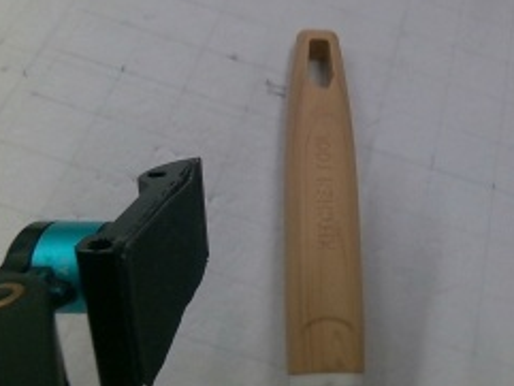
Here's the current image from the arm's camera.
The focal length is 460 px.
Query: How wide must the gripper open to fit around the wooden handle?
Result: 2.2 cm.
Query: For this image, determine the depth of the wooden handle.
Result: 13.7 cm.
